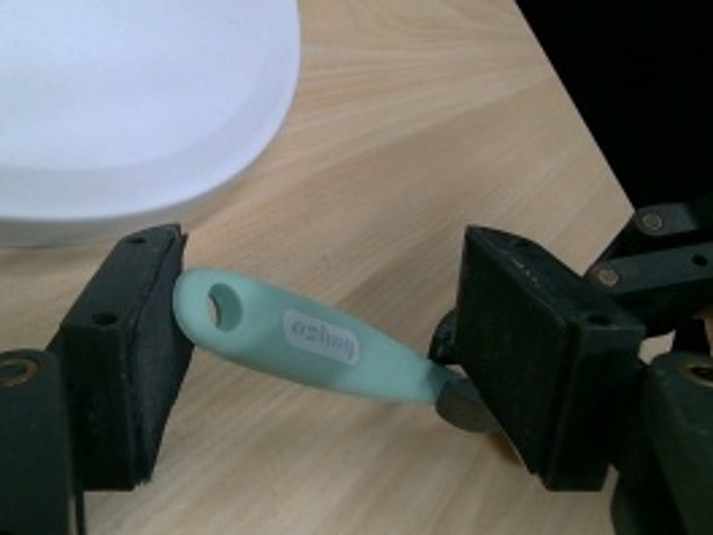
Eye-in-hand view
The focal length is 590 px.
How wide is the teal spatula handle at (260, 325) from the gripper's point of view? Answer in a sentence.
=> The teal spatula handle at (260, 325) has a width of 0.6 inches.
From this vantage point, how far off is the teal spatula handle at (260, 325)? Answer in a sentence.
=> The depth of the teal spatula handle at (260, 325) is 3.6 inches.
